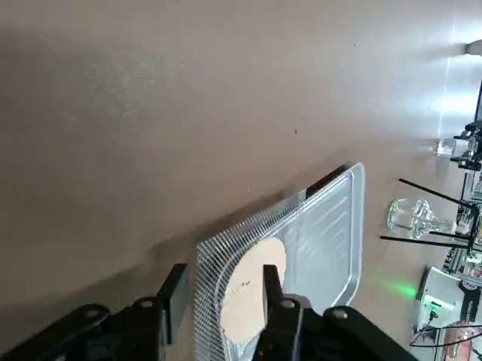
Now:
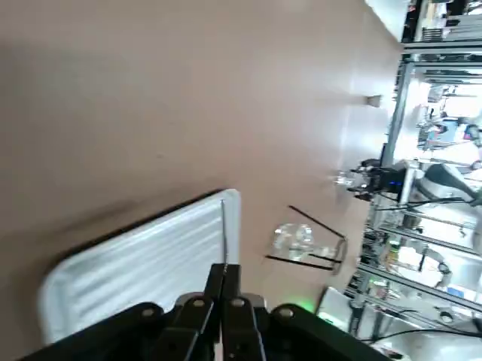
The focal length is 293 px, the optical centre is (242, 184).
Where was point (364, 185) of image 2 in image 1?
[471, 152]
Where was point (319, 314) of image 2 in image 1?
[424, 298]
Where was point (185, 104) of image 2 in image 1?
[318, 68]
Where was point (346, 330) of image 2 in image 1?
[458, 315]
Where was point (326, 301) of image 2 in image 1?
[430, 284]
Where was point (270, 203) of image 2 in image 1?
[385, 177]
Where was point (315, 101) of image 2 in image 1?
[421, 56]
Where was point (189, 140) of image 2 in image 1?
[322, 110]
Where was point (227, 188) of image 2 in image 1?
[354, 162]
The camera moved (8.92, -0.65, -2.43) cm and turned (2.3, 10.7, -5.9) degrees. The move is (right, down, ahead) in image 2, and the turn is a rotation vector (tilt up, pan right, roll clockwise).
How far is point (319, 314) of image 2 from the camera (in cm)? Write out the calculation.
Match in image 1: (424, 298)
Lens distortion: small
Without the rotation = (424, 298) rotated by (-2.3, -10.7, 5.9) degrees = (346, 315)
Shift in x = 346 - 319 = 27 px
Pixels from centre = 346 - 242 = 104 px
Depth = (focal length * move right - pixels from centre * move ahead) / shift = (293 * 8.92 - 104 * (-2.43)) / 27 = (2613.56 - (-252.72)) / 27 = 2866.28 / 27 = 106.2 cm
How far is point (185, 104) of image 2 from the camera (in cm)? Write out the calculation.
Match in image 1: (318, 68)
Lens distortion: small
Without the rotation = (318, 68) rotated by (-2.3, -10.7, 5.9) degrees = (271, 90)
Shift in x = 271 - 185 = 86 px
Pixels from centre = 271 - 242 = 29 px
Depth = (focal length * move right - pixels from centre * move ahead) / shift = (293 * 8.92 - 29 * (-2.43)) / 86 = (2613.56 - (-70.47)) / 86 = 2684.03 / 86 = 31.2 cm
